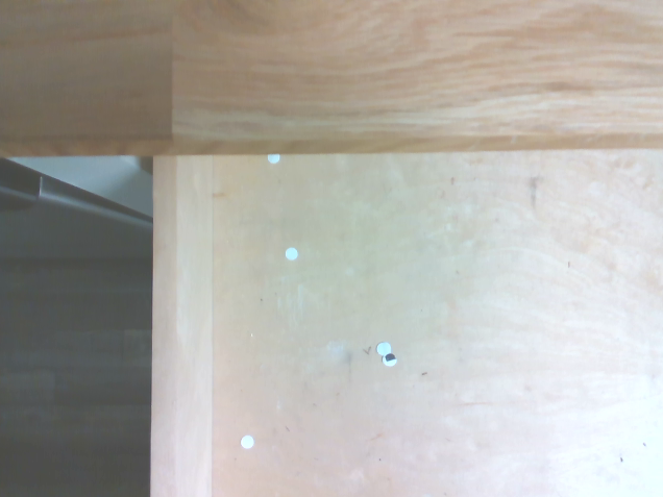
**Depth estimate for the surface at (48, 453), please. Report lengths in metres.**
Roughly 1.218 metres.

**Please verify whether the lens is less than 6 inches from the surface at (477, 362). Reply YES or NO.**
NO

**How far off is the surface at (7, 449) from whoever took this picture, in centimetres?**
That's 121.7 centimetres.

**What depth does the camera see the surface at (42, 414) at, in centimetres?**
The camera is 122.0 centimetres from the surface at (42, 414).

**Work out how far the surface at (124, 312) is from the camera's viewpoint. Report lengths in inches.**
48.5 inches from the camera.

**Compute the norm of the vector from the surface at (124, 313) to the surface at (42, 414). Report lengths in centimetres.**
Roughly 24.5 centimetres.

